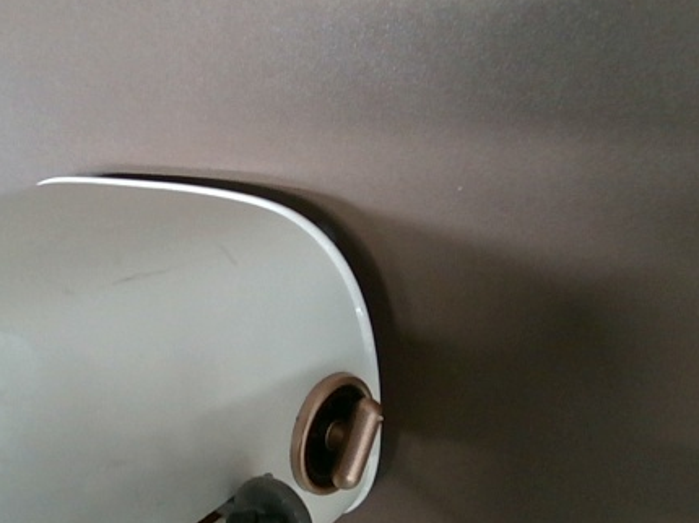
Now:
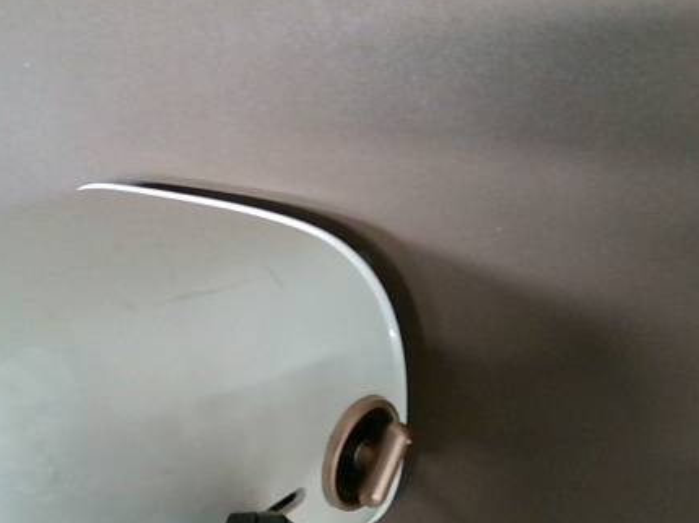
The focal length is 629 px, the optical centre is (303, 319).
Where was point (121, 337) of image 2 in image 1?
[62, 325]
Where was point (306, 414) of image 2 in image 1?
[269, 396]
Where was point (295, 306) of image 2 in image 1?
[251, 284]
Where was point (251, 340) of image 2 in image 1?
[204, 321]
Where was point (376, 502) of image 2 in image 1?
[350, 484]
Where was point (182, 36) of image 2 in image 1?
[128, 18]
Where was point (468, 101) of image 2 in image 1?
[418, 58]
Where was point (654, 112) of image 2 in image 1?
[607, 52]
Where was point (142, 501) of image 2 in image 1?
[91, 494]
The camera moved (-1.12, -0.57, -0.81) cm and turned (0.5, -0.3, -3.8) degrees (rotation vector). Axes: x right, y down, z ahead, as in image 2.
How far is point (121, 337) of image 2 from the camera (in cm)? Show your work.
Same point in image 1: (62, 325)
Lens distortion: small
Without the rotation = (62, 325) rotated by (-0.5, 0.3, 3.8) degrees = (66, 315)
Shift in x = 66 − 121 = -55 px
Pixels from centre = 66 − 303 = -237 px
Depth = (focal length × move right − pixels from centre × move ahead) ÷ shift = (629 × (-1.12) − (-237) × (-0.81)) ÷ (-55) = (-704.48 − 191.97) ÷ (-55) = -896.45 ÷ (-55) = 16.3 cm
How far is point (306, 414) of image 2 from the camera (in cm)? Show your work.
Same point in image 1: (269, 396)
Lens distortion: small
Without the rotation = (269, 396) rotated by (-0.5, 0.3, 3.8) degrees = (267, 399)
Shift in x = 267 − 306 = -39 px
Pixels from centre = 267 − 303 = -36 px
Depth = (focal length × move right − pixels from centre × move ahead) ÷ shift = (629 × (-1.12) − (-36) × (-0.81)) ÷ (-39) = (-704.48 − 29.16) ÷ (-39) = -733.64 ÷ (-39) = 18.8 cm
